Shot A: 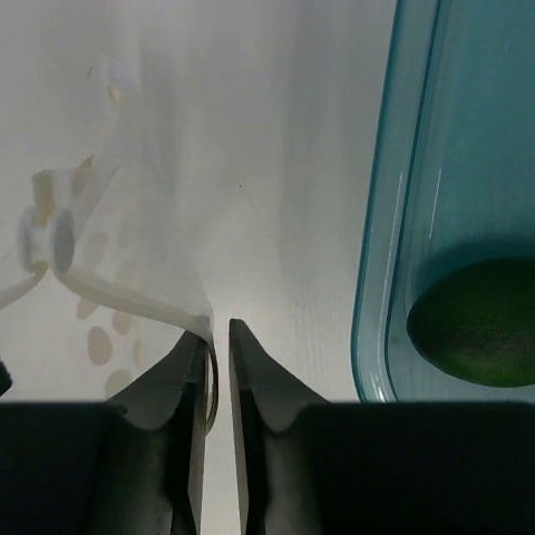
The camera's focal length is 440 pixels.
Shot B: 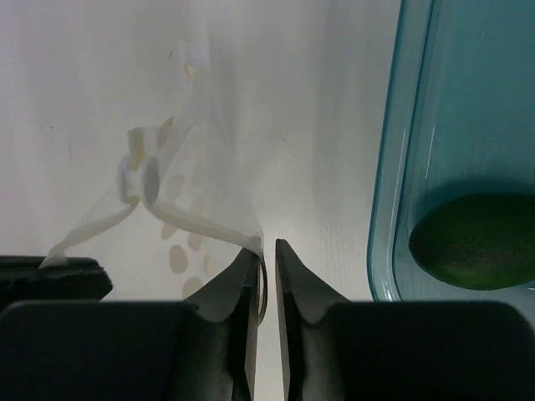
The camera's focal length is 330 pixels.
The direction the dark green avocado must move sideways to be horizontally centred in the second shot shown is left.
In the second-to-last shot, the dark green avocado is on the right.
